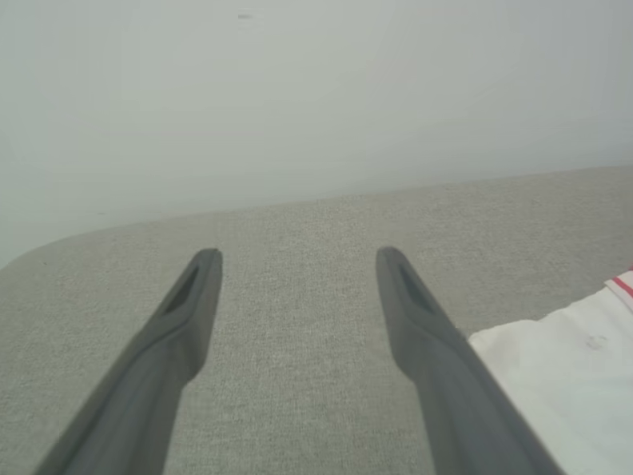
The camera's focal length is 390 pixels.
Find the distance between the plain pale wall at pixel (x=315, y=77) and the point at (x=29, y=387).
1: 793 mm 2: 419 mm

2

Find the distance between the point at (x=384, y=174) and the point at (x=298, y=441).
1: 299 mm 2: 211 mm 3: 425 mm 4: 148 mm

3

Find the distance between the point at (x=524, y=229) and the point at (x=197, y=457).
1: 505 mm 2: 276 mm 3: 922 mm

2

Find the distance between the point at (x=270, y=441) and the point at (x=362, y=464).
1: 46 mm 2: 23 mm 3: 92 mm

1

From where this photo was taken, how far away is the plain pale wall at pixel (x=315, y=77)?
1: 53 mm 2: 111 mm 3: 482 mm 4: 232 mm

3

From where this photo was taken, how far away is the point at (x=29, y=387)?
1: 491 mm 2: 992 mm 3: 243 mm 4: 2006 mm

3

Tell which is farther away: the point at (x=197, y=457) or the point at (x=524, y=229).
1: the point at (x=524, y=229) 2: the point at (x=197, y=457)

1

